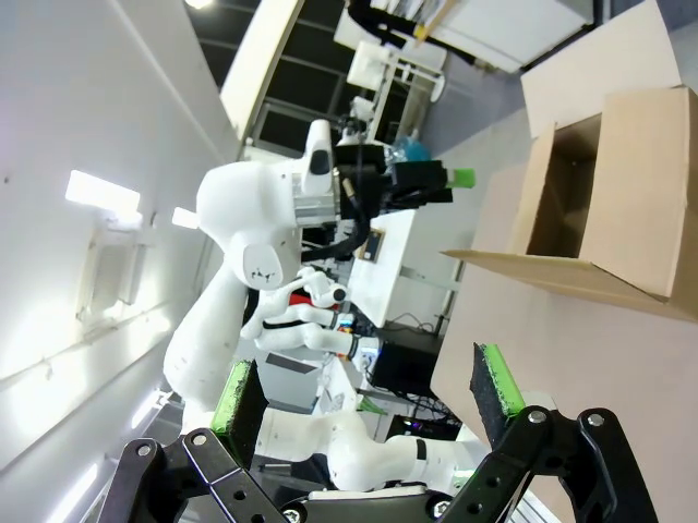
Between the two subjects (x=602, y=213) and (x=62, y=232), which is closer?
(x=602, y=213)

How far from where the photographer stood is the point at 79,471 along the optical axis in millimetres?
2359

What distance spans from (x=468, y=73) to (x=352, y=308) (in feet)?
9.51

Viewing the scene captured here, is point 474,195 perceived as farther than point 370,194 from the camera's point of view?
Yes

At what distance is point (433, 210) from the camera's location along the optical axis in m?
3.71

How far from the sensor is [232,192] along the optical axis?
1.504ft

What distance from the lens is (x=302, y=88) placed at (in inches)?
206.22

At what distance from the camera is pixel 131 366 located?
3289 mm

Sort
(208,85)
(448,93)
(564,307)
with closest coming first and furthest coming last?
1. (564,307)
2. (208,85)
3. (448,93)

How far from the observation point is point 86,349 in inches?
90.65

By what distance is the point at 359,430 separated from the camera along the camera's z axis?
2.730 ft

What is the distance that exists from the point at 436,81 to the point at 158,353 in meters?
4.70

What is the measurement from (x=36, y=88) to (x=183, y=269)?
10.155 feet

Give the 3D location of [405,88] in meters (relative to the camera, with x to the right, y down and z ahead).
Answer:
(0.775, -2.571, 5.191)

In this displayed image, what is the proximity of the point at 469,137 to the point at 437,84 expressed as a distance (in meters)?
1.79

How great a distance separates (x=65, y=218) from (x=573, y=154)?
90.85 inches

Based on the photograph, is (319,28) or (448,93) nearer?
(448,93)

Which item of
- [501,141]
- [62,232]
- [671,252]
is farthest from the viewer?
[501,141]

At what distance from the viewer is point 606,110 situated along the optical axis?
0.39 m

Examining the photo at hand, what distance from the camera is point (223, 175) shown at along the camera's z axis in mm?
460

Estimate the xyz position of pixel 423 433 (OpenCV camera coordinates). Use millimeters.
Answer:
(408, 898, 2065)

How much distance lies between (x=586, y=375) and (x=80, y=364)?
2.83 metres

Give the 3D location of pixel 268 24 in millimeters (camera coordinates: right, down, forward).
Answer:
(-1055, -3204, 4425)
